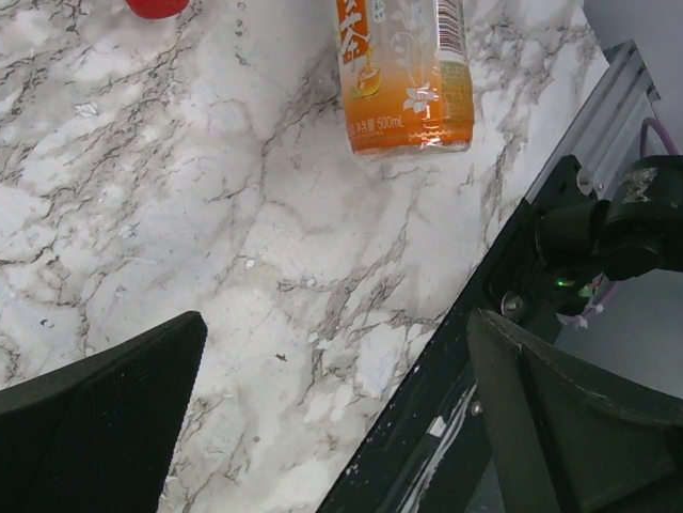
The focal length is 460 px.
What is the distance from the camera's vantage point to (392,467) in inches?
13.77

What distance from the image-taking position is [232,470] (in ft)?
0.939

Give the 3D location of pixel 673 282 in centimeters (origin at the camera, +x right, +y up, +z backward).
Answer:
(44.8, -3.5, -60.2)

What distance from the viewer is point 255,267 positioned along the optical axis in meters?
0.301

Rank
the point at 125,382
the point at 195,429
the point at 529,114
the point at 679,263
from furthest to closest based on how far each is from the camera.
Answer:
the point at 529,114, the point at 679,263, the point at 195,429, the point at 125,382

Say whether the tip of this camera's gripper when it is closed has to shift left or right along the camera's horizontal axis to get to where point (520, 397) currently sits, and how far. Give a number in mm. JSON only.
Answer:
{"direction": "right", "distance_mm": 43}

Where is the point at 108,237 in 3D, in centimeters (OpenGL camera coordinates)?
(-12.8, 1.0, -25.7)

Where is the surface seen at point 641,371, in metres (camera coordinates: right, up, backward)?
(0.368, -0.140, -0.547)

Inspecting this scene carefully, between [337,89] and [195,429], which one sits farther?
[337,89]

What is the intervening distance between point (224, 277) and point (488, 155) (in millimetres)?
269

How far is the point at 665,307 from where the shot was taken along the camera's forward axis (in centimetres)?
58.7

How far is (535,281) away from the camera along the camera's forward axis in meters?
0.432

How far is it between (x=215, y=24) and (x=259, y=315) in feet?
0.612

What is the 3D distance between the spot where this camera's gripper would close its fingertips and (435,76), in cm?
12.8

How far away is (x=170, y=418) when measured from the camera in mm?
124

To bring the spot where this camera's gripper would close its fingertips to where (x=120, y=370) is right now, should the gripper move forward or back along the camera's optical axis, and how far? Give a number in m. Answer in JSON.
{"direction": "back", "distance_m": 0.050}

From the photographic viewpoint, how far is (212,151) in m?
0.290

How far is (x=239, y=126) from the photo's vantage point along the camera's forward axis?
0.984 ft

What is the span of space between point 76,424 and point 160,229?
20.2 cm

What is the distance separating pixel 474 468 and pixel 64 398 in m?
0.384

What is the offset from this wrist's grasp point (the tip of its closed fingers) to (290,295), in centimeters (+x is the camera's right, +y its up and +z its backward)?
(-3.2, -0.6, -16.4)

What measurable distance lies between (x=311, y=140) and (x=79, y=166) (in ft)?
0.473

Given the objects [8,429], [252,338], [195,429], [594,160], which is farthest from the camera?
[594,160]

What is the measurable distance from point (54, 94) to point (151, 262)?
3.93 inches

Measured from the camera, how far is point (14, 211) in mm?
236

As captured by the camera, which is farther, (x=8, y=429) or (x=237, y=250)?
(x=237, y=250)

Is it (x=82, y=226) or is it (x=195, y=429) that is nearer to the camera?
(x=82, y=226)
